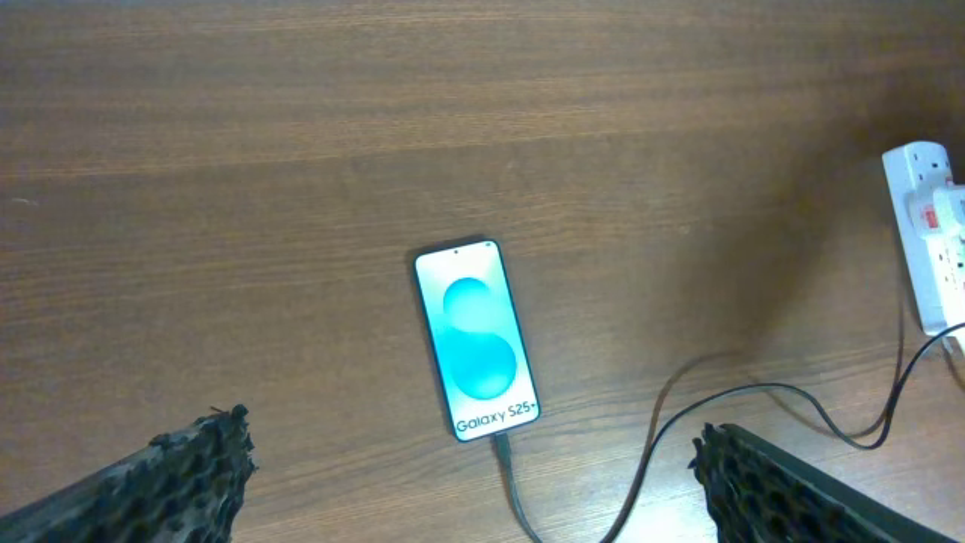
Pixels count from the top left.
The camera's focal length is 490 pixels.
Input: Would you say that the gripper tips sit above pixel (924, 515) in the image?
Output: Yes.
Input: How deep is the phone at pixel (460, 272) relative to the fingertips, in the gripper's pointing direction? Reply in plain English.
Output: The fingertips would draw even with the phone at pixel (460, 272) after a forward move of 300 mm.
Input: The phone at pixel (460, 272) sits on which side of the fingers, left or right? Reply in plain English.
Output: The phone at pixel (460, 272) lies to the gripper's left.
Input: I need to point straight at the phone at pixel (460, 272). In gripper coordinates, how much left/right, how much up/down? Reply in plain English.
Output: In the end effector's frame, pointing the fingers straight at the phone at pixel (460, 272) calls for a shift of 19 mm left and 109 mm down.
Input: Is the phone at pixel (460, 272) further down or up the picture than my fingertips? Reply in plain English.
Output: The phone at pixel (460, 272) is further up in the picture.
